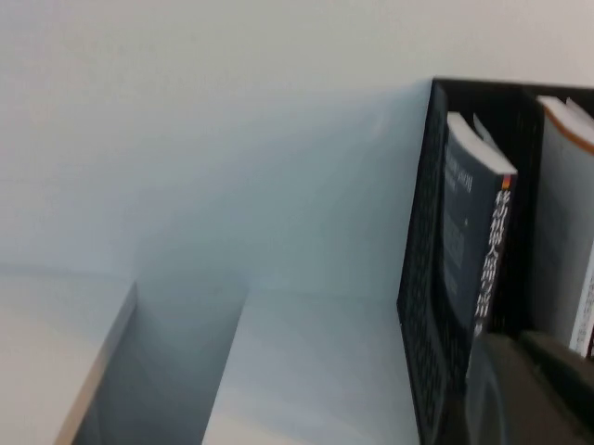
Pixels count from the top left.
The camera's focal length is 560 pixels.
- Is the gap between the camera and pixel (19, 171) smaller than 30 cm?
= No
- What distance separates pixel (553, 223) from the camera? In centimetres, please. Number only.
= 46
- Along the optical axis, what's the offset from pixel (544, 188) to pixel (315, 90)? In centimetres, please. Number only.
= 8
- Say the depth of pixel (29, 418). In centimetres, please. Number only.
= 47
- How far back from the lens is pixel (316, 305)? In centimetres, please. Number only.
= 66
